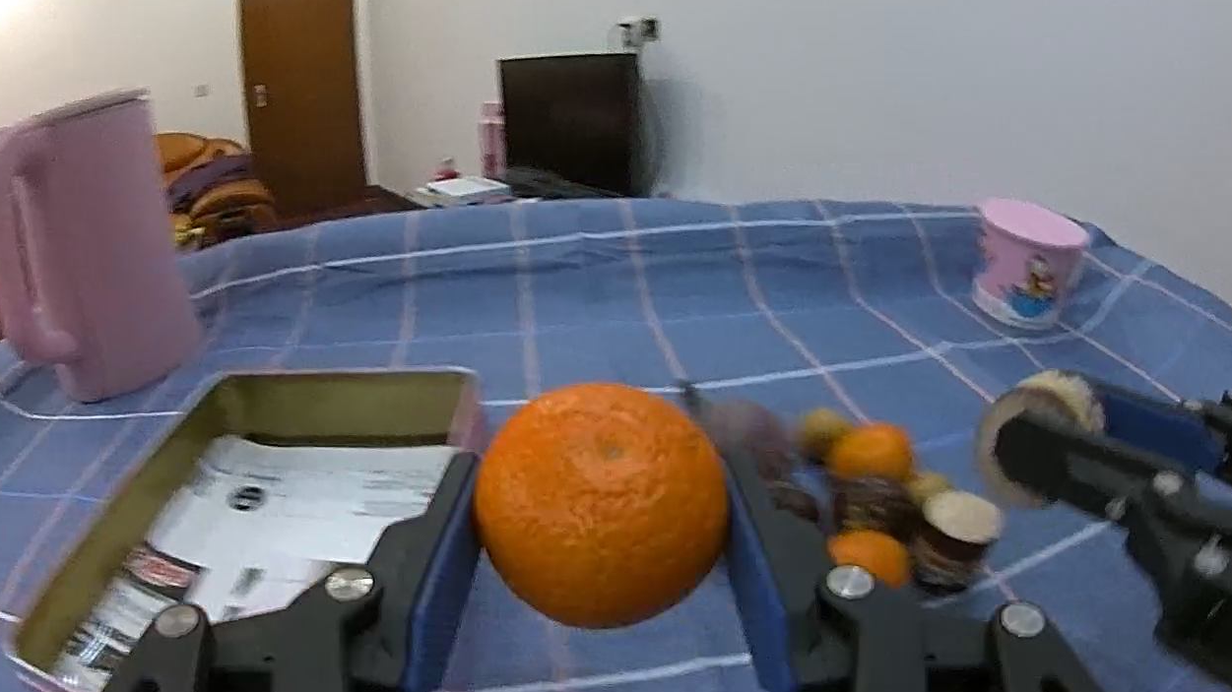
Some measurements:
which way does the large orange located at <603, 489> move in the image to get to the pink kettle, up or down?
Up
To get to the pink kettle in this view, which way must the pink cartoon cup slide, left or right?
Left
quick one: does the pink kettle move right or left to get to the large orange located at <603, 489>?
Right
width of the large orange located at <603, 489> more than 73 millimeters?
No
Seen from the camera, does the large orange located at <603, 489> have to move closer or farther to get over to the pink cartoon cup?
Farther
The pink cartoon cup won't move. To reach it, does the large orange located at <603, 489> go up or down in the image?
Up
